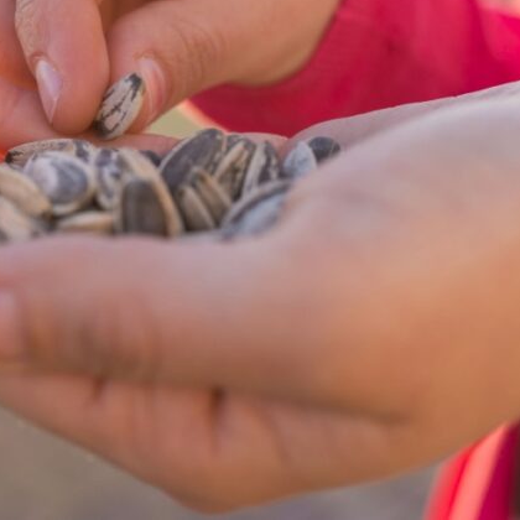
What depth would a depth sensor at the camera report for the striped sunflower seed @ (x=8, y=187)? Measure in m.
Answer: 0.283
